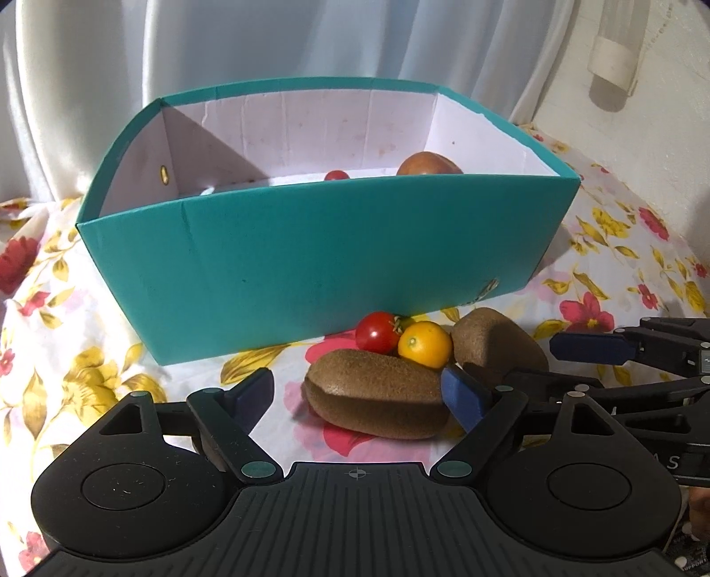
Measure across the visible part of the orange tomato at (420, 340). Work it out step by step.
True size ≈ 3.0 cm
Endpoints: (402, 333), (451, 352)
Size in the image = √((451 − 402)² + (352 − 333)²) = 53 px
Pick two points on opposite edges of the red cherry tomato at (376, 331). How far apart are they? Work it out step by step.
True size ≈ 2.5 cm
Endpoints: (356, 327), (399, 336)
Size in the image = √((399 − 356)² + (336 − 327)²) = 44 px
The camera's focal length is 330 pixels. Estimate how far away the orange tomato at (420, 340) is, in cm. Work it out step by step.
Distance from the camera = focal length × true size ÷ size in the image = 330 × 3.0 ÷ 53 = 18.7 cm
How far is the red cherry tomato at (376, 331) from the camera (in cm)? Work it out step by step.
Distance from the camera = focal length × true size ÷ size in the image = 330 × 2.5 ÷ 44 = 18.8 cm
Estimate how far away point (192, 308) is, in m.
0.15
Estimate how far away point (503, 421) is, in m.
0.08
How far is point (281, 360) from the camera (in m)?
0.19
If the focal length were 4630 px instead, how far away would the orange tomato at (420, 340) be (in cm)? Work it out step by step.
Distance from the camera = focal length × true size ÷ size in the image = 4630 × 3.0 ÷ 53 = 262.1 cm
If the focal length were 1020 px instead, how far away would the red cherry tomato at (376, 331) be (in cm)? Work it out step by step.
Distance from the camera = focal length × true size ÷ size in the image = 1020 × 2.5 ÷ 44 = 58.0 cm
